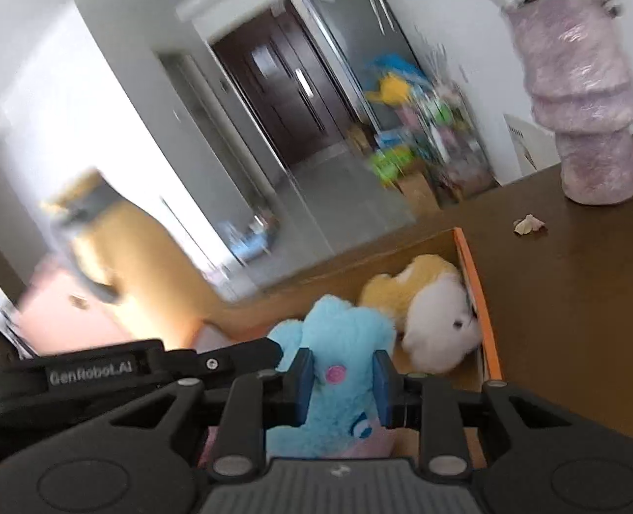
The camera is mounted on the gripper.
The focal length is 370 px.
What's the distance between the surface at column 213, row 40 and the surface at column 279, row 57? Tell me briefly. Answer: Looks like 92 cm.
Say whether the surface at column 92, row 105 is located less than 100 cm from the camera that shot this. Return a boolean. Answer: false
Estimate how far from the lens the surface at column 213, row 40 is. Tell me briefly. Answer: The surface at column 213, row 40 sits about 391 cm away.
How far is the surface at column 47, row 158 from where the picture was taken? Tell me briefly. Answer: It's roughly 256 cm from the lens.
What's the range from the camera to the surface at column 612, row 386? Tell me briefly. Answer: I'd estimate 18 cm.
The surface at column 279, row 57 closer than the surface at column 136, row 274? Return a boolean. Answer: false
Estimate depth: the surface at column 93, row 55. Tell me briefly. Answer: Estimated at 210 cm.
